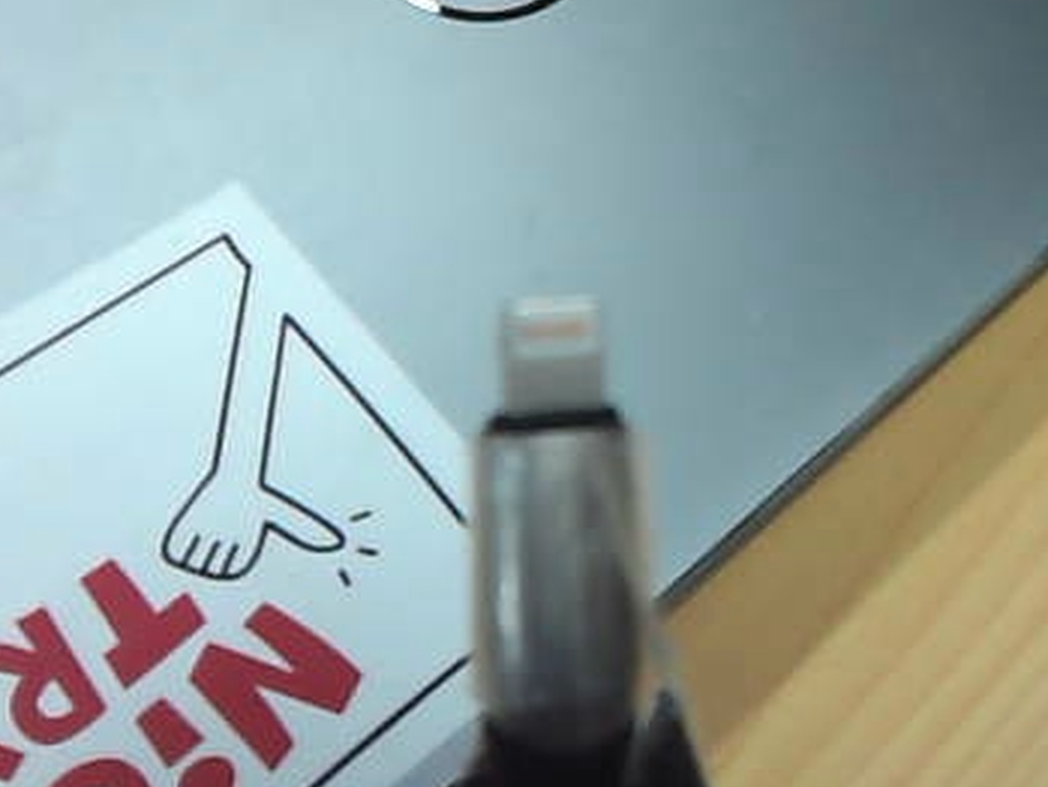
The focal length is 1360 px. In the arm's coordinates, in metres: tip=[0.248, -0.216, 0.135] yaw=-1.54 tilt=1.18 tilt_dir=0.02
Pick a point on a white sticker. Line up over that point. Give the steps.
White sticker: pixel (106, 626)
Where the gripper would land: (588, 742)
Offset right in the image ≈ -0.068 m
Offset up in the image ≈ 0.037 m
Image right, in the arm's axes = (cos(yaw), sin(yaw)) = (cos(-1.54), sin(-1.54)) = (0.031, -1.000)
Image up, in the arm's axes = (-sin(yaw), cos(yaw)) = (1.000, 0.031)
Move = offset right × image right + offset up × image up = -0.068 × (0.031, -1.000) + 0.037 × (1.000, 0.031) = (0.035, 0.069) m
Goal = tip + move = (0.248, -0.216) + (0.035, 0.069) = (0.283, -0.147) m
Length of the move = √(0.035² + 0.069²) = 0.077 m
Lined up to begin with (within 0.02 m)? 0.077 ≥ 0.02, so no
